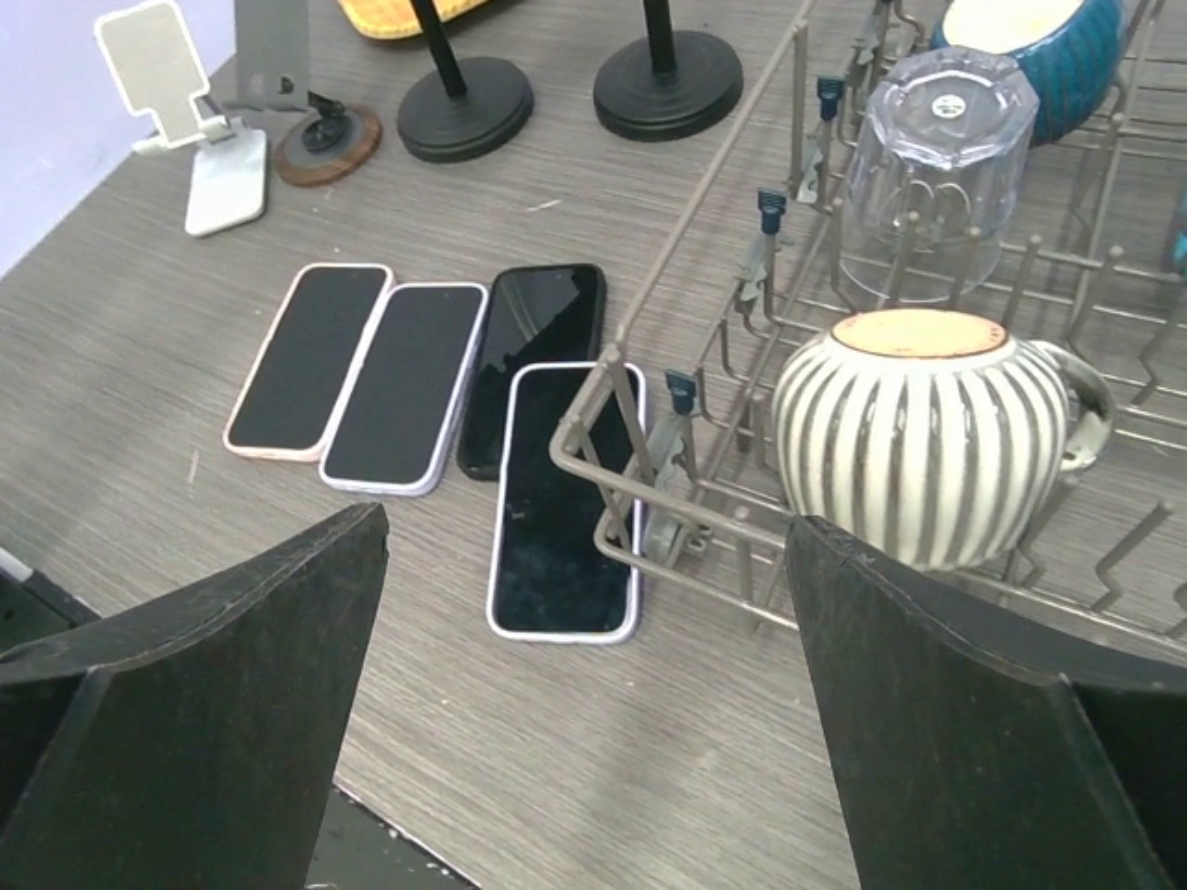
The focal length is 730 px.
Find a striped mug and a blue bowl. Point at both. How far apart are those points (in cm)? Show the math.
Striped mug: pixel (920, 418), depth ≈ 22.7 cm
Blue bowl: pixel (1069, 65), depth ≈ 33.1 cm
Offset in the image plane ≈ 20.3 cm
Depth offset = 33.1 − 22.7 = 10.4 cm
Total distance = √(offset in the image plane² + depth offset²) = √(20.3² + 10.4²) = 22.8 cm
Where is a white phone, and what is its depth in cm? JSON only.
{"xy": [394, 425], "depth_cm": 42.9}
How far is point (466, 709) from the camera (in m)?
0.350
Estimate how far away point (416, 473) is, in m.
0.410
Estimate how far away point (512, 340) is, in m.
0.443
